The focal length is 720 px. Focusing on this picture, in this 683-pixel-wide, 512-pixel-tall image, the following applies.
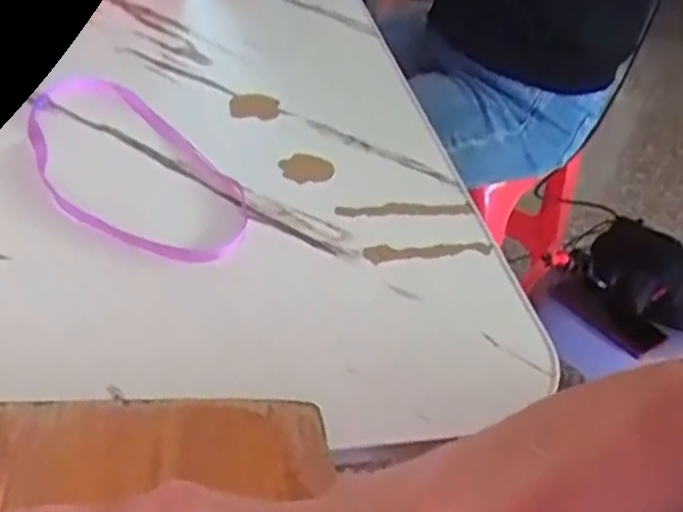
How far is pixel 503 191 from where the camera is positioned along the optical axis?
1065mm

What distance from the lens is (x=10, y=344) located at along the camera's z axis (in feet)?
1.29

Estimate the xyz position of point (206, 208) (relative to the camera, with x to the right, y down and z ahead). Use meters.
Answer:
(-0.095, -0.034, 0.504)

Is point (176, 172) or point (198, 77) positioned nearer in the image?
point (176, 172)

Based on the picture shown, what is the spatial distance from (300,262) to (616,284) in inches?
30.16

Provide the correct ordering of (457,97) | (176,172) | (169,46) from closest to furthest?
(176,172)
(169,46)
(457,97)

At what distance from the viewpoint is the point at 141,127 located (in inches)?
22.53

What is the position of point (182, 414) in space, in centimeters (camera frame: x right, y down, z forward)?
(-6.9, 6.9, 31.1)

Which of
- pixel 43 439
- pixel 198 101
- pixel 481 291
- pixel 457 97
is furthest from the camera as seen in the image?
pixel 457 97

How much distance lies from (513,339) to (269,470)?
0.19 meters

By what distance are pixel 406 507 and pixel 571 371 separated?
976 millimetres

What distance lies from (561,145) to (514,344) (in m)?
0.71

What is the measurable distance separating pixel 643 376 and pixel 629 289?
81.2 centimetres

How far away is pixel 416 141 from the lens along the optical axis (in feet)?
1.99

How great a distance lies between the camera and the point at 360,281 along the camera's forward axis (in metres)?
0.46

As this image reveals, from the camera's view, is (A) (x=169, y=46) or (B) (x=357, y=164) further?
(A) (x=169, y=46)

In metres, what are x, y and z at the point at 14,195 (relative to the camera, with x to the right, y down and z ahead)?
(-0.222, -0.041, 0.486)

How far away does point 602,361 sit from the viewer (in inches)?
42.52

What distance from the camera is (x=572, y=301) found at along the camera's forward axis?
1.14m

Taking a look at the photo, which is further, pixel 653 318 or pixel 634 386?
pixel 653 318

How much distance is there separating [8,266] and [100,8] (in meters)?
0.42

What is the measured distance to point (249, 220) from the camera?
0.49m

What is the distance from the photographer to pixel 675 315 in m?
1.05
